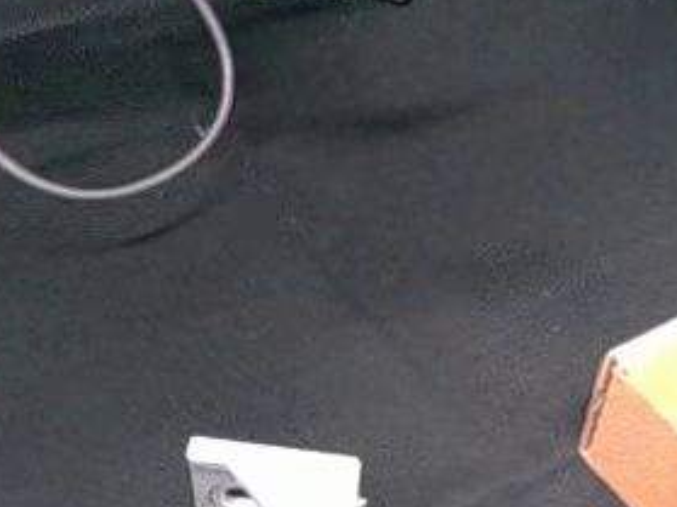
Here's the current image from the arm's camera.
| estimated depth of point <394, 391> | 10.7 in |
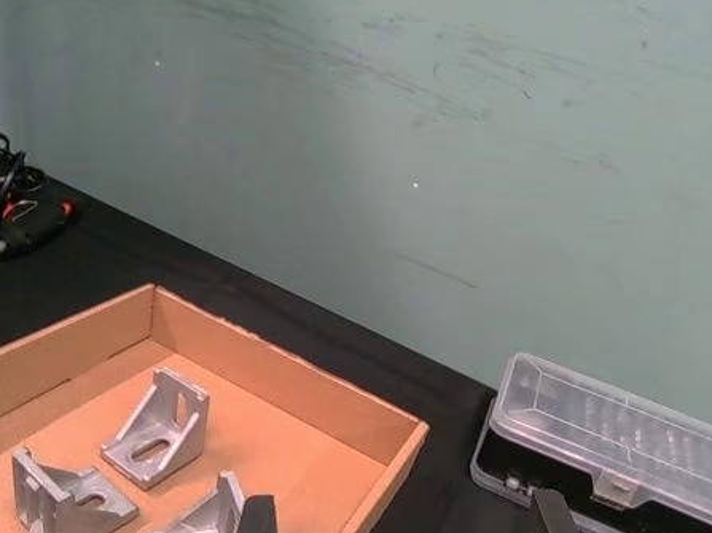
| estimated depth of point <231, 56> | 31.8 in |
